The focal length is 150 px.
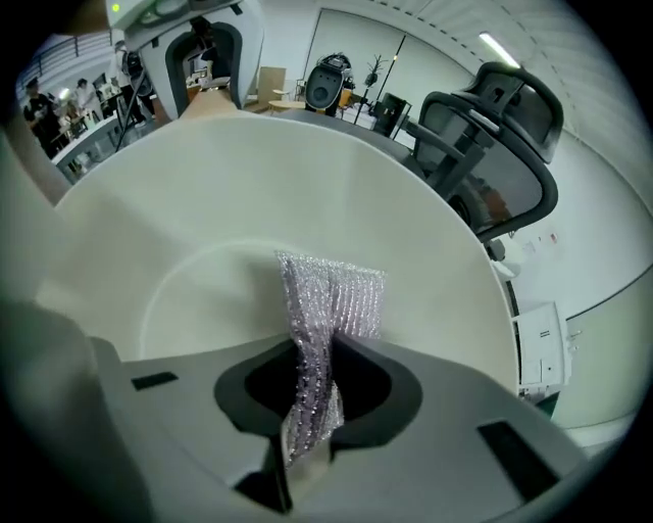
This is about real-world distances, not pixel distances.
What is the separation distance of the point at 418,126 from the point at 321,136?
0.618 ft

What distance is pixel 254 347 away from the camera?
0.073m

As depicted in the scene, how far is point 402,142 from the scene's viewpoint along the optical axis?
304.1cm

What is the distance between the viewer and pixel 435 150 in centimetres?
40.8

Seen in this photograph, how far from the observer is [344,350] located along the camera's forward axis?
83 mm

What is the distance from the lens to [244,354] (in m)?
0.065

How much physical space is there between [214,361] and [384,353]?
8.2 centimetres

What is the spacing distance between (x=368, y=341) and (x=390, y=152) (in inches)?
21.66

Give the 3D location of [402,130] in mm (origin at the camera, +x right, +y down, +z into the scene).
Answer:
(1846, -3033, 2816)

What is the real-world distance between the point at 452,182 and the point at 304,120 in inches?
18.26

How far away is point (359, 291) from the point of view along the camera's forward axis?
116 millimetres

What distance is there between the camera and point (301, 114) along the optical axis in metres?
0.422

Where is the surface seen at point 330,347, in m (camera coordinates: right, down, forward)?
(0.003, 0.060, 0.093)

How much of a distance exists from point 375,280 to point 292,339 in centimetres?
7.6

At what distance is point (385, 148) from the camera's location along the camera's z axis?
1.412 ft

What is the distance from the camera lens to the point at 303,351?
87mm

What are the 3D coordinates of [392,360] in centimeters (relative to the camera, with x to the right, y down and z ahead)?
(3.2, 4.9, 6.2)
